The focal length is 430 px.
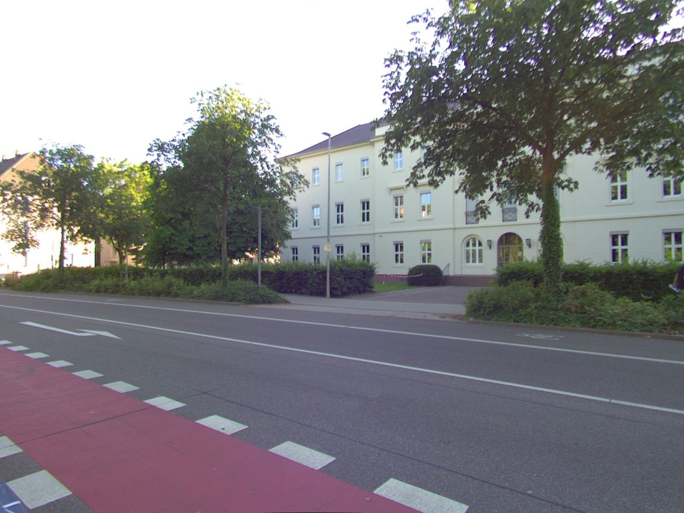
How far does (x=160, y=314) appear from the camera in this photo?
13.7 metres

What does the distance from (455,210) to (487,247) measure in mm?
3833

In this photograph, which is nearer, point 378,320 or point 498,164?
point 498,164

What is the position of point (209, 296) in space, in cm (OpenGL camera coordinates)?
(-608, -181, -1928)

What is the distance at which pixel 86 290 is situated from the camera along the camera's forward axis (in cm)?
2636

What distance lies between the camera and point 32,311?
1428cm

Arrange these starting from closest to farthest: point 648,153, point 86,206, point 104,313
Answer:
1. point 648,153
2. point 104,313
3. point 86,206

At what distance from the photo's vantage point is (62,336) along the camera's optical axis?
8.87 metres

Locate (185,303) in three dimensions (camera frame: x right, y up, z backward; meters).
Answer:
(-7.37, -2.15, -19.66)

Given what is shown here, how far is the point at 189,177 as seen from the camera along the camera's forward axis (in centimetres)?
1837

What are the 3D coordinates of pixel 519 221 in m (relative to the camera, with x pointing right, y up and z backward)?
(12.88, 2.46, -32.01)

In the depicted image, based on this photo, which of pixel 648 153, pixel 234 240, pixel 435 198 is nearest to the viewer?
pixel 648 153

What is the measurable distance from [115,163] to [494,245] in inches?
1584

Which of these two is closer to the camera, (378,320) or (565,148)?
(378,320)

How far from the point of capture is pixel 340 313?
1514 cm

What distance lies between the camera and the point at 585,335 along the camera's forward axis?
33.5ft

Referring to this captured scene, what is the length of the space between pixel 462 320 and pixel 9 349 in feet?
36.5

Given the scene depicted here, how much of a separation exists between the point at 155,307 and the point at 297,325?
28.5ft

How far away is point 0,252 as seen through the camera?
160 ft

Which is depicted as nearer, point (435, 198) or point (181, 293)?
point (181, 293)

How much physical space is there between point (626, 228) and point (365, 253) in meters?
26.2

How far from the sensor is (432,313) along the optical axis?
51.2ft

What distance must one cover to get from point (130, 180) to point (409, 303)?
35510mm
